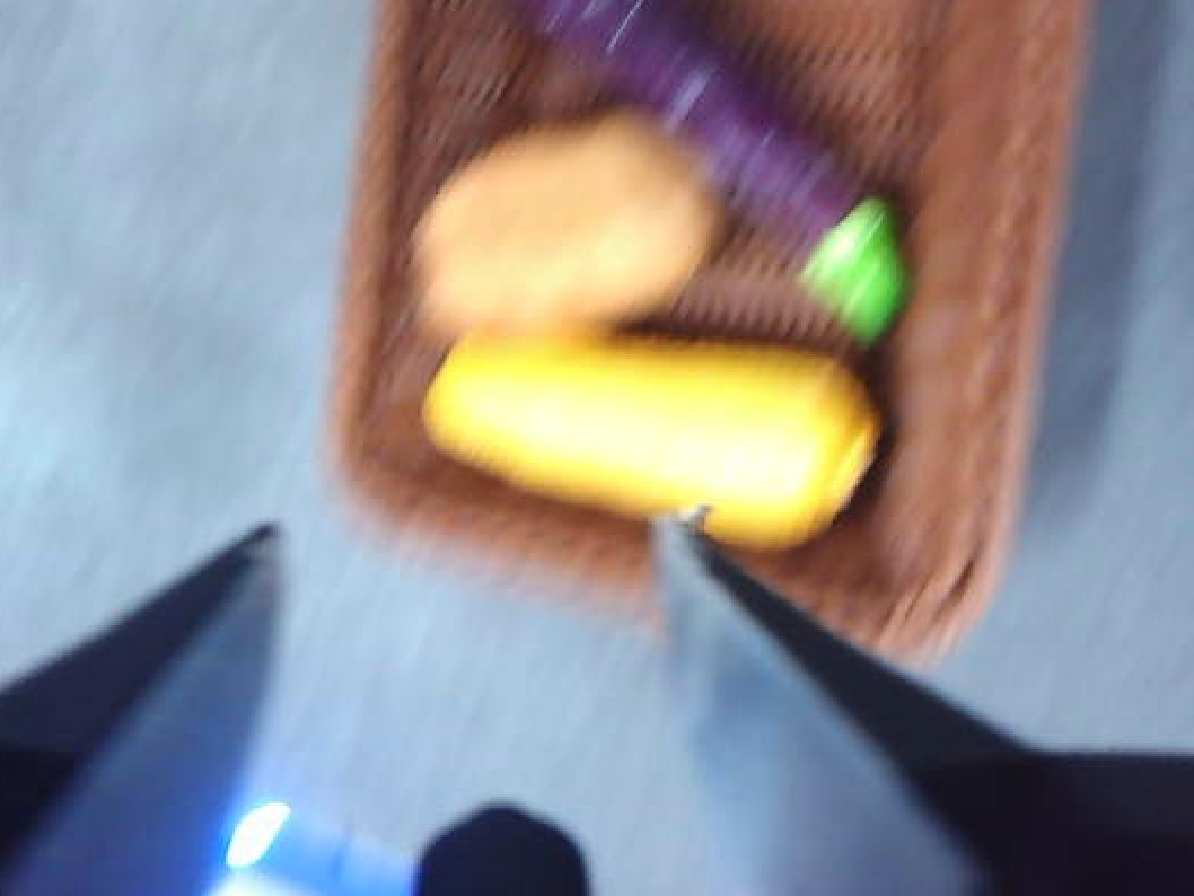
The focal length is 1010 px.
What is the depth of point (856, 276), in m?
0.281
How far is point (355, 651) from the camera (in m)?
0.390
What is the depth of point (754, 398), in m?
0.279
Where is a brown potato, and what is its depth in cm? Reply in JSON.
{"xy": [574, 229], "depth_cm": 27.8}
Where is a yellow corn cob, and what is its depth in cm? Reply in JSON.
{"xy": [639, 427], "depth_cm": 29.0}
